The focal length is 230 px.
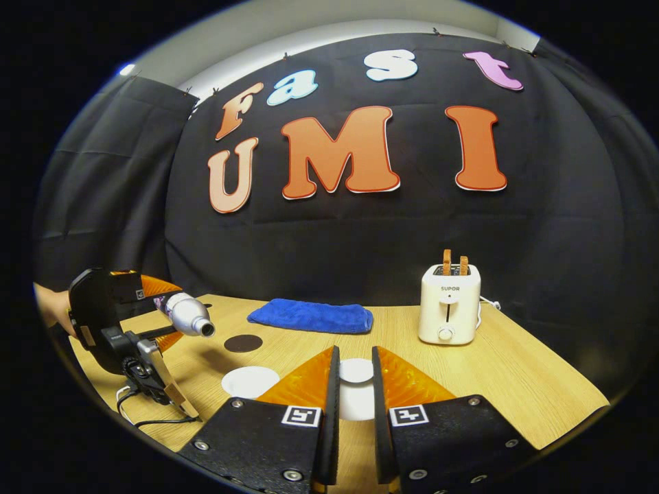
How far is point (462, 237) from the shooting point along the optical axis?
49.9cm

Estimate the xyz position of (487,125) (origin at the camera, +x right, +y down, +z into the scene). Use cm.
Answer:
(41.6, -38.5, 39.0)

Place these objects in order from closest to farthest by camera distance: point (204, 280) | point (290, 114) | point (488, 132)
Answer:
point (488, 132)
point (290, 114)
point (204, 280)

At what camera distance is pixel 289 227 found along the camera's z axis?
69.8 centimetres

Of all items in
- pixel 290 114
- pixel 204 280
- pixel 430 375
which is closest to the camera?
pixel 430 375

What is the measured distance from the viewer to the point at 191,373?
29.6 cm

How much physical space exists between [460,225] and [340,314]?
422 mm

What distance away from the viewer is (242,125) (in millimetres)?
784

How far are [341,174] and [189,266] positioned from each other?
2.881ft

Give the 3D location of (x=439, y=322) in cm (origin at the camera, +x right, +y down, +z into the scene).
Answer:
(20.5, 16.2, 35.3)

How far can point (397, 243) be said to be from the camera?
57.8 centimetres

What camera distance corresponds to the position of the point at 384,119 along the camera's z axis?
0.53 metres

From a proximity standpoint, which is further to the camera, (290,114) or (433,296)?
(290,114)

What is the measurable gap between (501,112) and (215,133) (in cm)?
120.8

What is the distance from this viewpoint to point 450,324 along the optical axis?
0.34 m

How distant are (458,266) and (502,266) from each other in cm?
15.9

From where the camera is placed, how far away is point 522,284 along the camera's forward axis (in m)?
0.43

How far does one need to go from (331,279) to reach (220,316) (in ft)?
1.32

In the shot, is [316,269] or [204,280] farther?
[204,280]

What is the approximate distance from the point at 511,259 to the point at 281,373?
632 mm

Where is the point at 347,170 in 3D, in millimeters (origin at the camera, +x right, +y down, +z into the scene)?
(49, -252, 600)

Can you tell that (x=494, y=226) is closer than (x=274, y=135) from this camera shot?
Yes

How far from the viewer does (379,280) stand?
0.62 m
